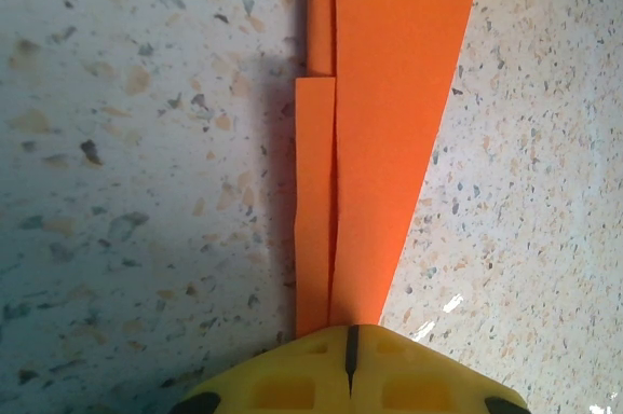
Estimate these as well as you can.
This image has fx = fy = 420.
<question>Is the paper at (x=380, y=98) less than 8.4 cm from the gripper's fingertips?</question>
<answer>yes</answer>
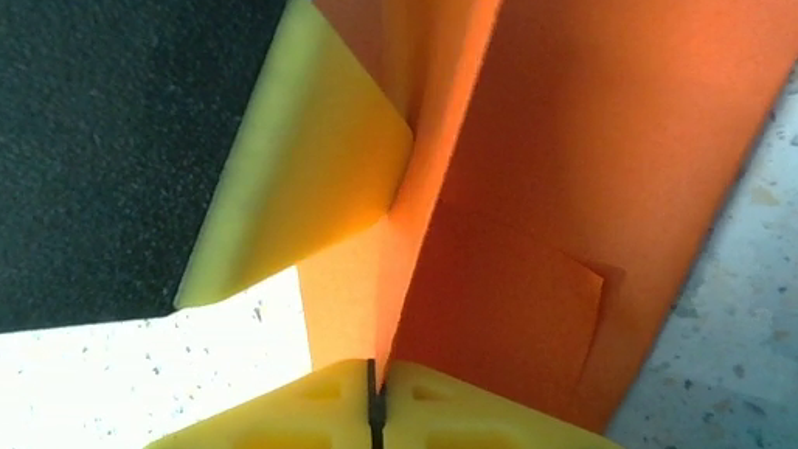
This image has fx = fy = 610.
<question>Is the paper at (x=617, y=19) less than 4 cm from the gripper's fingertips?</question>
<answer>no</answer>
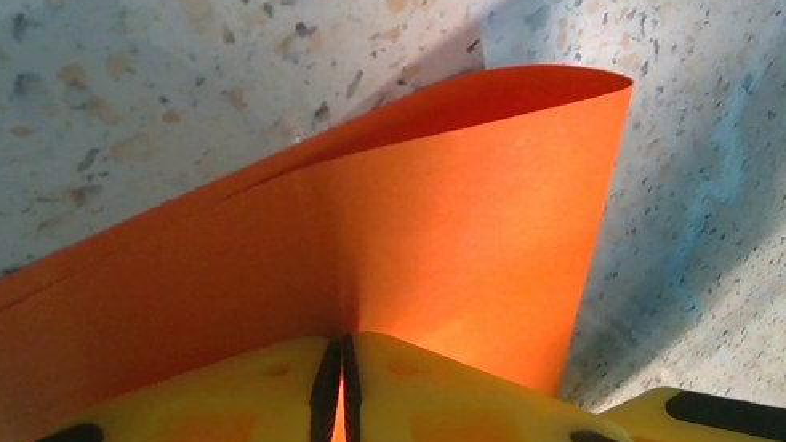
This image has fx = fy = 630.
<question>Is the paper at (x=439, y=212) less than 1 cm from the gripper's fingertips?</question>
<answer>no</answer>
